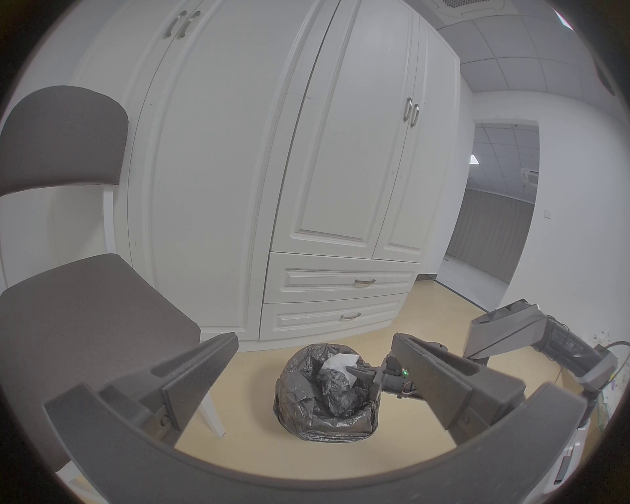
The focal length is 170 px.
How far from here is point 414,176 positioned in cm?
59.3

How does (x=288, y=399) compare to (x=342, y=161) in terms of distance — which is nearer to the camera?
(x=288, y=399)

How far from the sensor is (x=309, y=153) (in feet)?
1.368

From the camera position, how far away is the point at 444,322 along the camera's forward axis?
112.4 centimetres

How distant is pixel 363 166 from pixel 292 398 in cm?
64.0

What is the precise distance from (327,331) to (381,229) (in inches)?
19.60

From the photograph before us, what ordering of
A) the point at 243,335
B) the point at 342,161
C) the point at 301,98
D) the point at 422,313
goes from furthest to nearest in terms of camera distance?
the point at 422,313 → the point at 243,335 → the point at 342,161 → the point at 301,98

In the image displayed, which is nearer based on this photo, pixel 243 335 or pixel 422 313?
pixel 243 335

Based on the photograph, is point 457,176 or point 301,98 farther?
point 457,176

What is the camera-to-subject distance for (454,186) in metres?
1.603

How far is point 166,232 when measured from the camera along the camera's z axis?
0.343 metres

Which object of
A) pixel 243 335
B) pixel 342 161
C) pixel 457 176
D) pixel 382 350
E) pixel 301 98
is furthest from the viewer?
pixel 457 176

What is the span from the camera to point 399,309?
921mm

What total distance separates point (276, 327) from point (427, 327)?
3.543 feet

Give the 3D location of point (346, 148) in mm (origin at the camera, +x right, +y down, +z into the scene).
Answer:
(93, -307, 449)

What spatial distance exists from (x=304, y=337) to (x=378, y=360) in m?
0.379

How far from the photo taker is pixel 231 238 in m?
0.420

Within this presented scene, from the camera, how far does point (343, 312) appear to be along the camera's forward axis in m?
0.709

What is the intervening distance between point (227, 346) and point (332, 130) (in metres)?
0.524

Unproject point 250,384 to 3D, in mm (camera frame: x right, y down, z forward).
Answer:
(-224, 455, 474)

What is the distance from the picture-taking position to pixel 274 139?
370 mm

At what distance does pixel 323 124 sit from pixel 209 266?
1.639 ft

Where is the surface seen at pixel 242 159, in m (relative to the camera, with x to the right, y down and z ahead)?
(-0.174, -0.224, 0.361)
